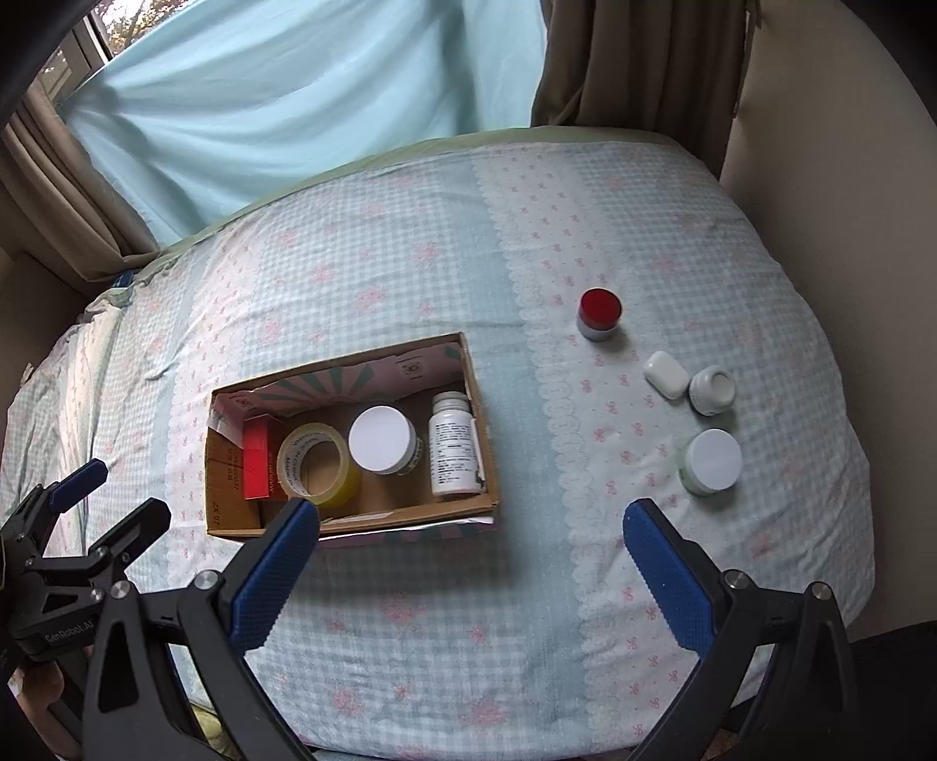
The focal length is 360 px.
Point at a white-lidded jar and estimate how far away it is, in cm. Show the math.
Position in the image: (385, 445)
Opposite edges: (375, 472), (396, 409)
Span in pixels = √((396 - 375)² + (472 - 409)²) = 66 px
Real span ≈ 6.7 cm
Depth = focal length × real span / span in pixels = 360 × 6.7 / 66 = 36.5 cm
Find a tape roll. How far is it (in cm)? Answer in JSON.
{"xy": [310, 434], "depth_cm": 39.2}
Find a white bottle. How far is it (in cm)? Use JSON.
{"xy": [454, 458], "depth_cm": 34.6}
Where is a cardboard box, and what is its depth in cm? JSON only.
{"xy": [343, 392], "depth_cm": 39.8}
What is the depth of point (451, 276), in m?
0.48
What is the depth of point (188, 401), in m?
0.47
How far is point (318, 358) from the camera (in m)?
0.46
